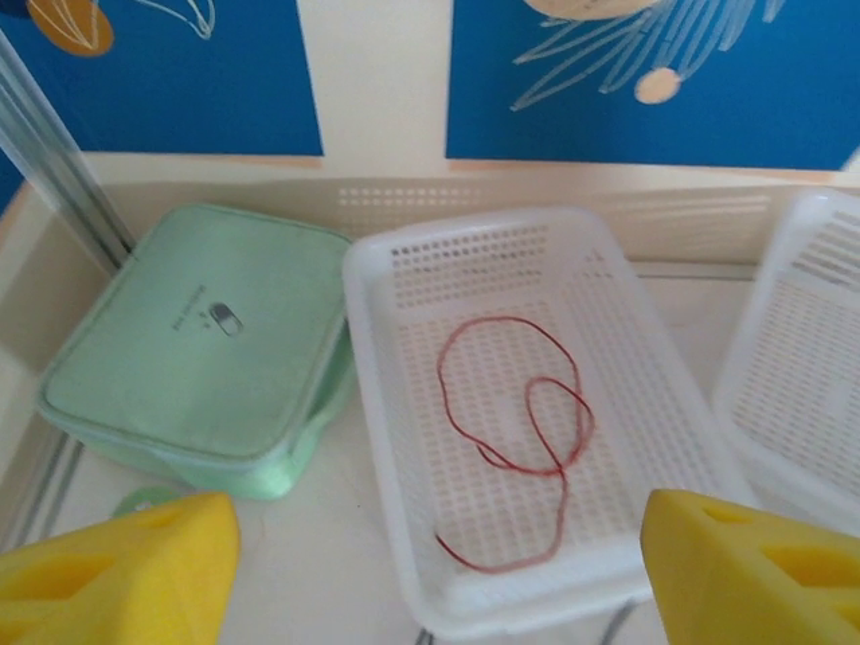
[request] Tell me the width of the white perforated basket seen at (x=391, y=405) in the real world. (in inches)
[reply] 10.4
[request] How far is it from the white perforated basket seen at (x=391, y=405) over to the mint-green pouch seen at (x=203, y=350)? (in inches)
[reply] 6.7
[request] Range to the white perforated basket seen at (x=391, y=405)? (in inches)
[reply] 17.9
